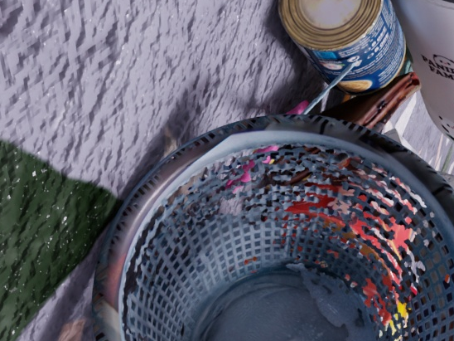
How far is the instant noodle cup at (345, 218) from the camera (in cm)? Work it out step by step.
Opposite edges: (273, 179), (417, 294)
Physical span across the line of sight ~ 15.9 cm
Span in pixels = sqrt((417 - 273)**2 + (294 - 179)**2) = 184 px
Focal length ~ 760 px
Distance = focal length * physical span / span in pixels = 760 * 15.9 / 184 = 65.7 cm
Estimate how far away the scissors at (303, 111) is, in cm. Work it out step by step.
Opposite edges: (356, 58), (242, 180)
Physical span across the line of sight ~ 12.1 cm
Span in pixels = sqrt((356 - 242)**2 + (180 - 58)**2) = 167 px
Distance = focal length * physical span / span in pixels = 760 * 12.1 / 167 = 55.1 cm
